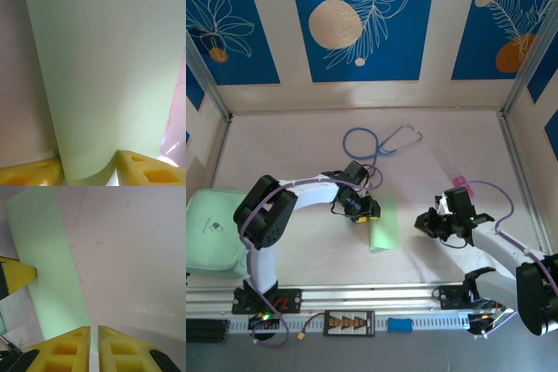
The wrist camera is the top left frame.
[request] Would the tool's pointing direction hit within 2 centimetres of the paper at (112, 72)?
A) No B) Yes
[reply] A)
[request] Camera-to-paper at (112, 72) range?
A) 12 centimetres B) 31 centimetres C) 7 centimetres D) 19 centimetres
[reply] C)
